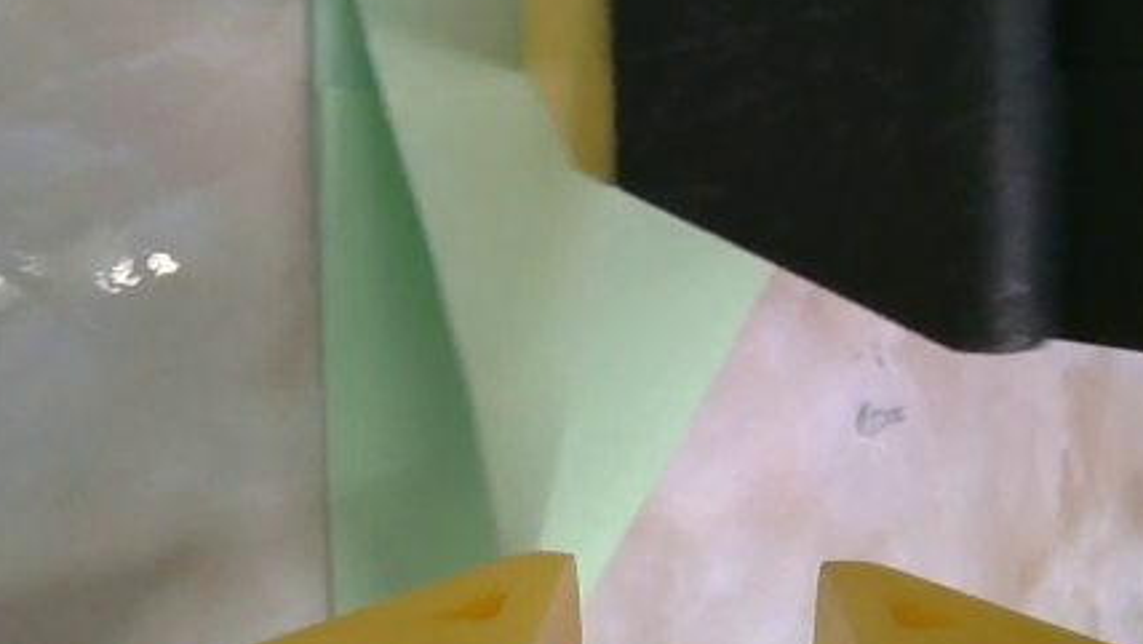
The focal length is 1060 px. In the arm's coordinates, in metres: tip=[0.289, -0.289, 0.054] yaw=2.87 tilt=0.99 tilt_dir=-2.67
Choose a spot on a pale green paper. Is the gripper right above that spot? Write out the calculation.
Pale green paper: pixel (594, 308)
Where the gripper would land: (437, 553)
Offset right in the image ≈ 0.022 m
Offset up in the image ≈ 0.029 m
Image right, in the arm's axes = (cos(yaw), sin(yaw)) = (cos(2.87), sin(2.87)) = (-0.963, 0.268)
Image up, in the arm's axes = (-sin(yaw), cos(yaw)) = (-0.268, -0.963)
Move = offset right × image right + offset up × image up = 0.022 × (-0.963, 0.268) + 0.029 × (-0.268, -0.963) = (-0.029, -0.022) m
New position = tip + move = (0.289, -0.289) + (-0.029, -0.022) = (0.260, -0.311) m
Distance to move = √((-0.029)² + (-0.022)²) = 0.036 m
Lined up (within 0.02 m)? 0.036 ≥ 0.02, so no
